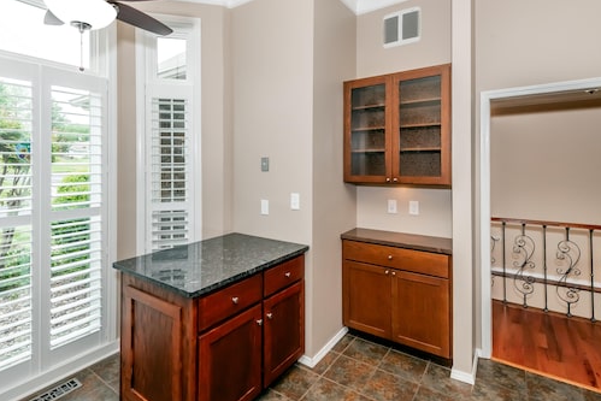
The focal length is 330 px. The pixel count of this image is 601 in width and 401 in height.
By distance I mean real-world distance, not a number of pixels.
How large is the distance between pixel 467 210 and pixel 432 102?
0.90 metres

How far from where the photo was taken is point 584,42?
90.7 inches

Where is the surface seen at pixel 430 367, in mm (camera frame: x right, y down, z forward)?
(1019, 1304, 2710)

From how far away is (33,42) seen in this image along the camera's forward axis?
2249mm

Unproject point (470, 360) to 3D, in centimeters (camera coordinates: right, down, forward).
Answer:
(124, 116, 252)

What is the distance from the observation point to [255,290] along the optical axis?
220 cm

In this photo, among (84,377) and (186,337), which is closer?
(186,337)

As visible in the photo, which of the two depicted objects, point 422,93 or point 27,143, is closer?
point 27,143

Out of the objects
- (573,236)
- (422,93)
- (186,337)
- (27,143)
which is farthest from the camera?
(573,236)

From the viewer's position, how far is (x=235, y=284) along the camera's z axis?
2.05 metres

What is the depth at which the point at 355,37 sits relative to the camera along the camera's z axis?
324cm

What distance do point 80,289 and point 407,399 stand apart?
253 centimetres

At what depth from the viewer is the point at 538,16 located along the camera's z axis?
8.00 feet

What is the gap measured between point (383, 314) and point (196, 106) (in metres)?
2.47

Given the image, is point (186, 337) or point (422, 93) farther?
point (422, 93)

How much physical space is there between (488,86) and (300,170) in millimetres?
1669

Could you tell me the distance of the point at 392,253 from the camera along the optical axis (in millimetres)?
2803

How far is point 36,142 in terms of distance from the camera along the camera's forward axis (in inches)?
89.4

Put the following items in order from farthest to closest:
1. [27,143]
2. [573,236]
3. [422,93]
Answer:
[573,236] → [422,93] → [27,143]

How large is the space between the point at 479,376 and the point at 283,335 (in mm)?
1514

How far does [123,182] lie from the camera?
2.81 m

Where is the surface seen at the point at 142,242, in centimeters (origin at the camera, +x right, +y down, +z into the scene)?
(-139, 36, 295)

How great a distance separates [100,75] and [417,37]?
2752mm
